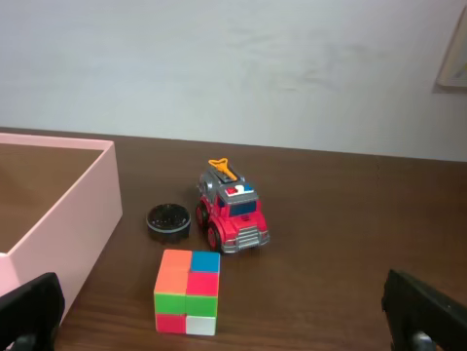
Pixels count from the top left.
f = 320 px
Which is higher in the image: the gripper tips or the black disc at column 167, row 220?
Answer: The black disc at column 167, row 220 is higher in the image.
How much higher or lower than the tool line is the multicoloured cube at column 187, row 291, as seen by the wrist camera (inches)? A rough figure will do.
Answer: 5 in down in the wrist view.
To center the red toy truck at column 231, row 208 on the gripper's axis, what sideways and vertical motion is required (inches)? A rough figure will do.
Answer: You'd move 1 in right and 4 in down.
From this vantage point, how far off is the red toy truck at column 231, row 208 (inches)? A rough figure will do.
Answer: The depth is 13 in.
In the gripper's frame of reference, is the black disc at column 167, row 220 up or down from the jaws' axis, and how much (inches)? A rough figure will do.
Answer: The gripper should go 5 in down.
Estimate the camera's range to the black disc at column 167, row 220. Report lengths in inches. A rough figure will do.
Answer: Approximately 15 in.
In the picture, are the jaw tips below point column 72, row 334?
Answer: No.
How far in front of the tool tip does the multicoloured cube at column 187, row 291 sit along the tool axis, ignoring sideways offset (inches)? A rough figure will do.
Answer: Roughly 5 in.
